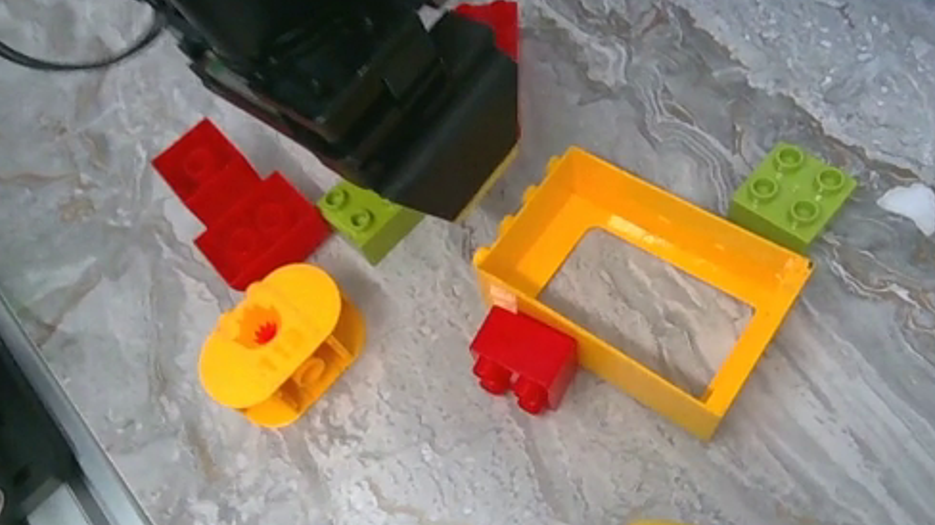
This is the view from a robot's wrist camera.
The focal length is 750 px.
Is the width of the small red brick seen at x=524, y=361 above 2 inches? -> nope
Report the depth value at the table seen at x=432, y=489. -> 11 inches
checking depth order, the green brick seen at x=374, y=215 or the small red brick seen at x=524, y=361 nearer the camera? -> the small red brick
